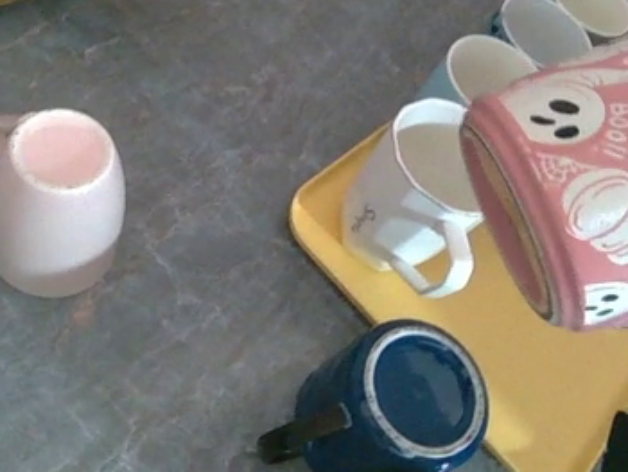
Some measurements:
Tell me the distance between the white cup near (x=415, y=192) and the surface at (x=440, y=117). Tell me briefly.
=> It's about 7.0 cm.
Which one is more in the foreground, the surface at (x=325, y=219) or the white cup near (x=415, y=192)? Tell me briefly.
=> The white cup near (x=415, y=192), it seems.
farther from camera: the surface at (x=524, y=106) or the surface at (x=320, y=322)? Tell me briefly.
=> The surface at (x=320, y=322) is farther.
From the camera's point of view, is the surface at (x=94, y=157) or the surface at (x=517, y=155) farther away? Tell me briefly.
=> The surface at (x=94, y=157), by depth.
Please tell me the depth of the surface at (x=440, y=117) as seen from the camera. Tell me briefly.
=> Estimated at 45.8 cm.
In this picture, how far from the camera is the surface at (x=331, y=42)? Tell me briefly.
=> Depth: 61.3 cm.
